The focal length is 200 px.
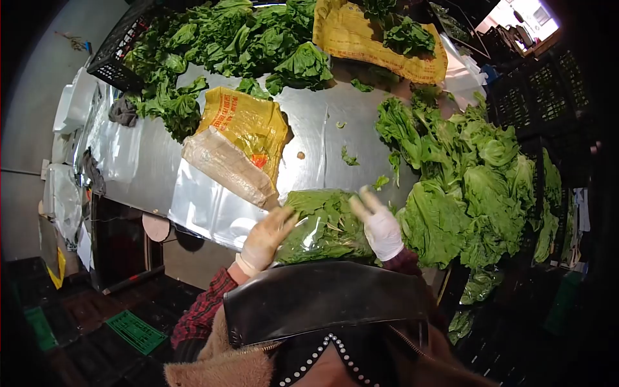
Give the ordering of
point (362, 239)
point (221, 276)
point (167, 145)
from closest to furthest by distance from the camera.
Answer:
point (221, 276), point (362, 239), point (167, 145)

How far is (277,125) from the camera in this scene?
61.8 centimetres

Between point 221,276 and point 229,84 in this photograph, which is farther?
point 229,84

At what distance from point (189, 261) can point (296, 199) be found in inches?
57.83

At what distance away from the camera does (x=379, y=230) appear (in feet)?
1.24

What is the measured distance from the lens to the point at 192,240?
1.47m

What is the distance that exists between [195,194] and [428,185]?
751 mm

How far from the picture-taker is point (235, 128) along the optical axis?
0.62 m

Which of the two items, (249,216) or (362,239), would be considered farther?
(249,216)

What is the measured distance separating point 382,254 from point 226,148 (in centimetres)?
53.2

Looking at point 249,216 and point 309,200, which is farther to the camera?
point 249,216

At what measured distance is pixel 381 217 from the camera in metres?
0.38

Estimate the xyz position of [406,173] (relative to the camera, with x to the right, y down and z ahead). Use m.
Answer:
(0.356, -0.068, 0.604)

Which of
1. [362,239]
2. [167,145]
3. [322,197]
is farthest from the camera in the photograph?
[167,145]

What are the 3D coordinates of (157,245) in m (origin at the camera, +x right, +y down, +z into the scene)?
(-1.315, 0.477, 1.411)

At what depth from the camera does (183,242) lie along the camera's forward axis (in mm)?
1476

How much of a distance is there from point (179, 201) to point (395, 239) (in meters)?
0.70

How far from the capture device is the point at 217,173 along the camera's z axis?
552 millimetres

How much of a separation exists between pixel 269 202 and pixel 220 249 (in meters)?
1.04

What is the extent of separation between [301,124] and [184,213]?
1.719 ft

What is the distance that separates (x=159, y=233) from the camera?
102.7 centimetres

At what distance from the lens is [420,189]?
480mm

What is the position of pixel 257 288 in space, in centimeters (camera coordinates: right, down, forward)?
(-5.9, 12.8, 23.9)
